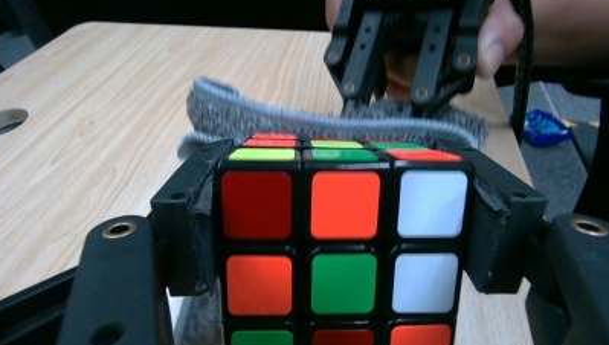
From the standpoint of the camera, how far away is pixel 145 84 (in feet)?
1.286

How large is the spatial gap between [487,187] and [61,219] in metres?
0.296

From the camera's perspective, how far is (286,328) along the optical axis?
8.2cm

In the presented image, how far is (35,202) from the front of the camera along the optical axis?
10.64 inches

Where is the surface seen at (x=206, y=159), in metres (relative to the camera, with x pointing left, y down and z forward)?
(0.027, -0.004, 0.093)

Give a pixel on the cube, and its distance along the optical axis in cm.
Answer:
[342, 249], 7.8 cm

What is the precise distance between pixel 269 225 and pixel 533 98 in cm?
187.6

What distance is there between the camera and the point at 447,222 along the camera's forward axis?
7.9 centimetres

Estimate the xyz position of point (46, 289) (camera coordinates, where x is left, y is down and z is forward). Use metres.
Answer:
(0.051, 0.023, 0.066)

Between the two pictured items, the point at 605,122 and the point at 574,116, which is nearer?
the point at 605,122

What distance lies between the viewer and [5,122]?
0.348 meters

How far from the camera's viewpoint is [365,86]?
6.60 inches

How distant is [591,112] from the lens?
1.465 metres

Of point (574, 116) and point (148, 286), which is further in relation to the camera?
point (574, 116)

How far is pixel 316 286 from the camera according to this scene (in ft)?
0.263

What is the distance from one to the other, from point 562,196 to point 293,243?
4.471 feet

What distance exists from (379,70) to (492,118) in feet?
0.677

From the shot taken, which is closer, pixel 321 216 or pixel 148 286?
pixel 148 286
